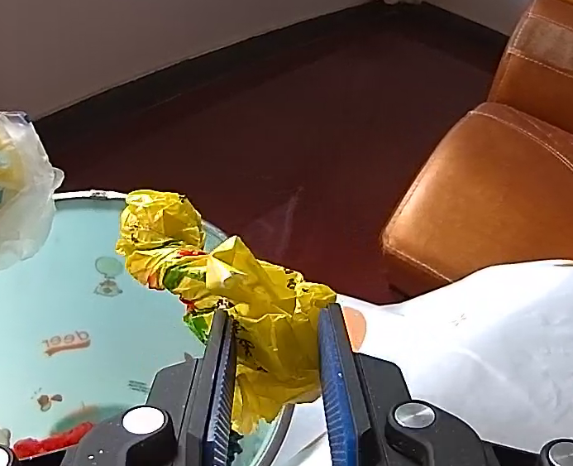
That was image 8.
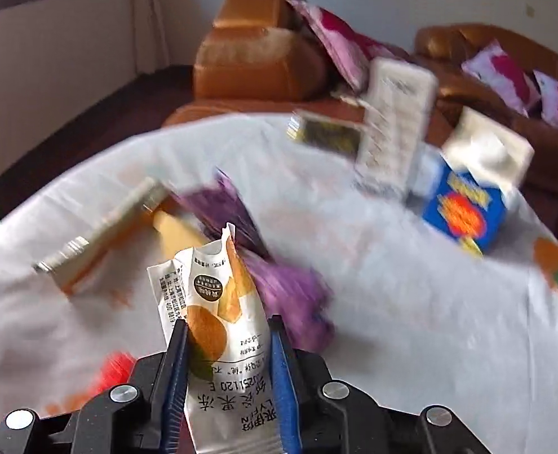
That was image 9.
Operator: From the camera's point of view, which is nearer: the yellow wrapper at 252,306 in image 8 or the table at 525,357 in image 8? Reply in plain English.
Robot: I'd say the yellow wrapper.
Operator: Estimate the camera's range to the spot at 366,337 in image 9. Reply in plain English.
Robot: Around 21.3 cm.
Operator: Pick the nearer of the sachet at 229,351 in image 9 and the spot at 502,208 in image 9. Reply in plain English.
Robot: The sachet at 229,351 in image 9, I think.
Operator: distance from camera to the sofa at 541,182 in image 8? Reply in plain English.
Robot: 78.7 cm.
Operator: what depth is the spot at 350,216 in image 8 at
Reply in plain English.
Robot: Depth: 132.0 cm.
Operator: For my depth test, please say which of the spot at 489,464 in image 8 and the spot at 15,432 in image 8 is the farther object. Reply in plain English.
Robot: The spot at 15,432 in image 8.
